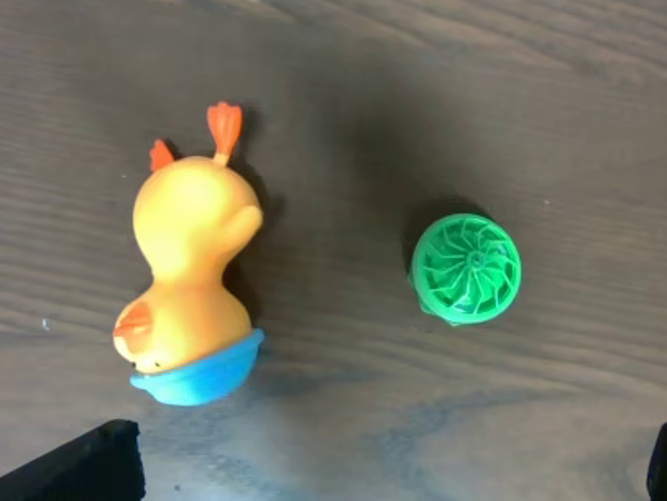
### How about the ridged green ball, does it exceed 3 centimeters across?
yes

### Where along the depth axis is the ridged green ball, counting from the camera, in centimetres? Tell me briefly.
Around 24 centimeters.

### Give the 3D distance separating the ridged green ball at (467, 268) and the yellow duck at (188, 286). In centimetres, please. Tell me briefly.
About 12 centimeters.

